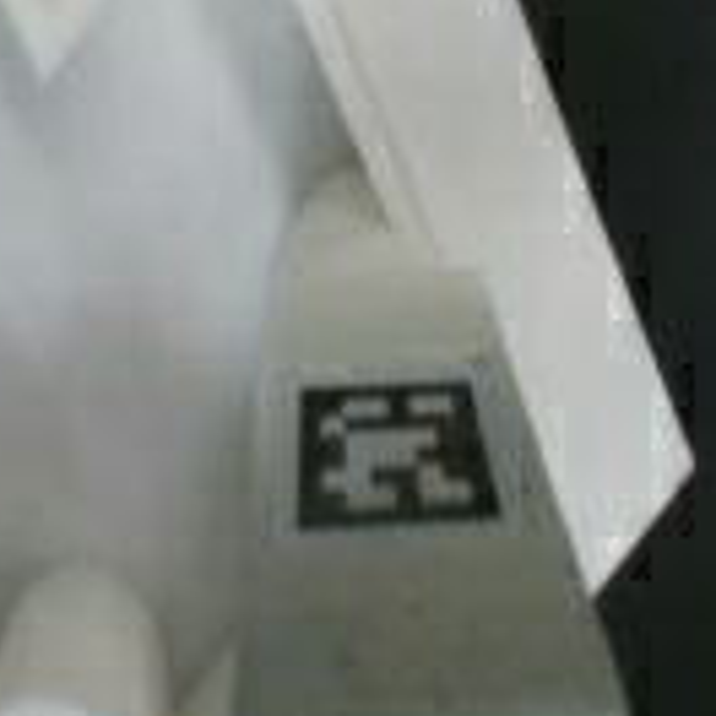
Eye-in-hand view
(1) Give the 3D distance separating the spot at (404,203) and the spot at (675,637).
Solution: 9.0 centimeters
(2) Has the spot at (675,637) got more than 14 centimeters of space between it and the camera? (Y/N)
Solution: Y
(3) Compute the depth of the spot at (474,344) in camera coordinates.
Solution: 10.1 centimeters
